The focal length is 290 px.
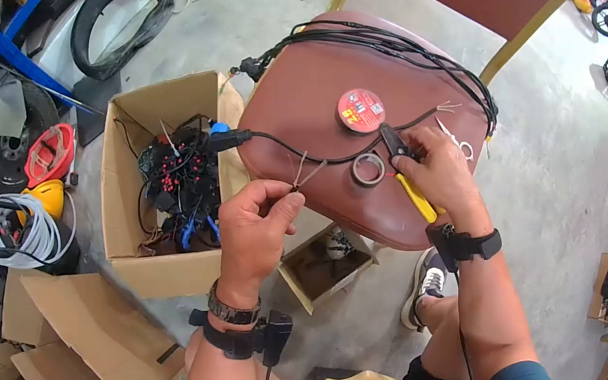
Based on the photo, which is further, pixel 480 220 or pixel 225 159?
pixel 225 159

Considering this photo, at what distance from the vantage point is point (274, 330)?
12.28 inches

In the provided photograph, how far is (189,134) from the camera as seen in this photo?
0.787 m

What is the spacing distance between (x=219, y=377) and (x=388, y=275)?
67.6 cm

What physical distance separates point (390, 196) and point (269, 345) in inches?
10.45

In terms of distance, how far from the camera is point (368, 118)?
0.416 meters

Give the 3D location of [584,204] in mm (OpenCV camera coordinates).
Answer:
(1325, 45, 889)

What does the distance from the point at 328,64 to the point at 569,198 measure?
1.254 metres

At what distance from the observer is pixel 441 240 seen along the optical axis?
0.372 m

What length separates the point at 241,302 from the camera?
0.280m

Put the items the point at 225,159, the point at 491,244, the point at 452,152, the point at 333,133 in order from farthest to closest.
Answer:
the point at 225,159, the point at 333,133, the point at 452,152, the point at 491,244

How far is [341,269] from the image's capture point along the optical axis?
0.845m

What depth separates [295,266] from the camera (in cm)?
84.8

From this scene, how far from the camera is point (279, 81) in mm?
453

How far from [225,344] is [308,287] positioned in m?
0.600

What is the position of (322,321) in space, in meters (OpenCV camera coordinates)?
(0.045, 0.392, 0.799)

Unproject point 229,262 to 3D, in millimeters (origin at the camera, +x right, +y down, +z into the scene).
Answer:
(-78, 72, 283)

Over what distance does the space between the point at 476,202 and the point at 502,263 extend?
8.7 centimetres

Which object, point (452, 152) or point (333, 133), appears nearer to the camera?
point (452, 152)

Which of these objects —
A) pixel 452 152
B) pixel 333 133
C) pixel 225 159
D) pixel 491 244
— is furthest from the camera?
pixel 225 159

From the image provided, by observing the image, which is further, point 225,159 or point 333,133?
point 225,159

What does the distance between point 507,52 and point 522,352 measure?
55.8 cm

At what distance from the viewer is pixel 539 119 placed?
94.4 cm
